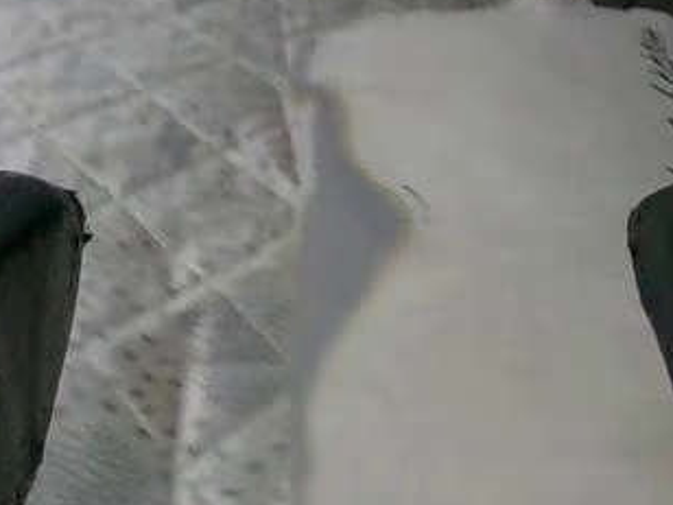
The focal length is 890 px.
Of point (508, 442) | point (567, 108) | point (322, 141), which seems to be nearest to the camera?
point (508, 442)

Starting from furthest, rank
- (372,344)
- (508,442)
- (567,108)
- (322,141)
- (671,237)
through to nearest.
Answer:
(322,141) → (567,108) → (372,344) → (508,442) → (671,237)

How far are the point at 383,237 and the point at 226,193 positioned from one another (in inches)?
9.30

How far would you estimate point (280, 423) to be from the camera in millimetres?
511

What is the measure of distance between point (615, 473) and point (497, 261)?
0.103 meters

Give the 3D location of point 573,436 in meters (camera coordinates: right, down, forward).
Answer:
(0.084, 0.064, 0.329)

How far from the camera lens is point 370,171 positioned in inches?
18.43

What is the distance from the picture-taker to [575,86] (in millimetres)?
471

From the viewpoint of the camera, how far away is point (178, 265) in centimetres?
58.1

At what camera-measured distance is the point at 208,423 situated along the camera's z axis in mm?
504

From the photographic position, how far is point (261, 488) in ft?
1.581

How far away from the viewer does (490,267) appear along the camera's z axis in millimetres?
386

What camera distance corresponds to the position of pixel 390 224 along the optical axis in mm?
428

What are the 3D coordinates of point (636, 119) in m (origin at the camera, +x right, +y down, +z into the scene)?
(0.150, -0.067, 0.446)

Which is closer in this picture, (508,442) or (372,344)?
(508,442)

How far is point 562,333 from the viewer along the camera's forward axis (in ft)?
1.170

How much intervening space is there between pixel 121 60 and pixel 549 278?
0.484 metres

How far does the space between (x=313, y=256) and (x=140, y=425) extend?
0.133 meters

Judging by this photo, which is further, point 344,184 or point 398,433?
point 344,184

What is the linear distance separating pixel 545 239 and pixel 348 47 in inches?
9.78

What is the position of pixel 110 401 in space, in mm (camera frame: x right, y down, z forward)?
(-126, 82, 503)

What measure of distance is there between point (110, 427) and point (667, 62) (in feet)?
1.211

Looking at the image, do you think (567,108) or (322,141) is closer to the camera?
(567,108)
